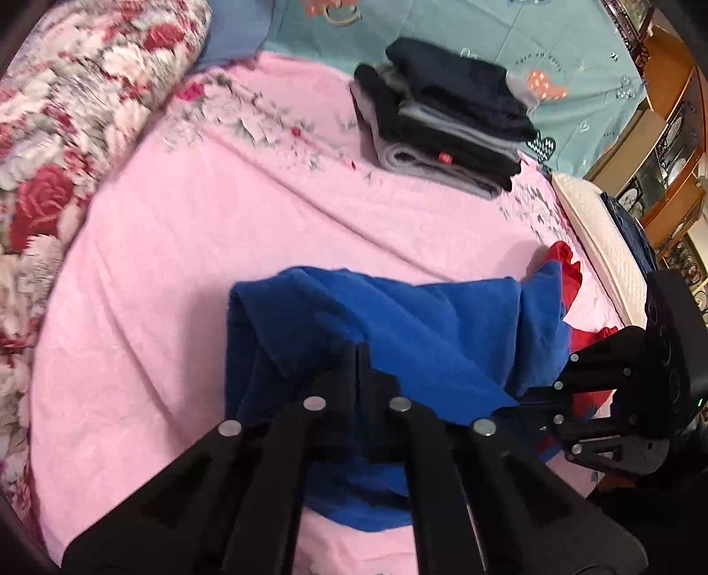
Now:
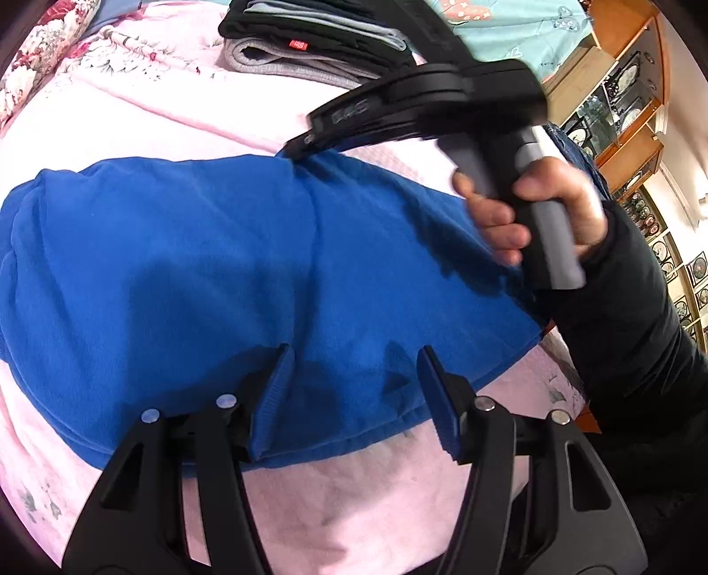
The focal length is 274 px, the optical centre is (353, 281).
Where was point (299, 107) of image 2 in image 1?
[448, 224]
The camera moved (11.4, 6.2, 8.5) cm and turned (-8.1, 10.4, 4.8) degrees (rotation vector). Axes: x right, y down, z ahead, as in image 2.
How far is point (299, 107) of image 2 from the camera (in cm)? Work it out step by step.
In image 1: (448, 224)
Lens distortion: too large to triangulate
Depth ~ 25.3 cm
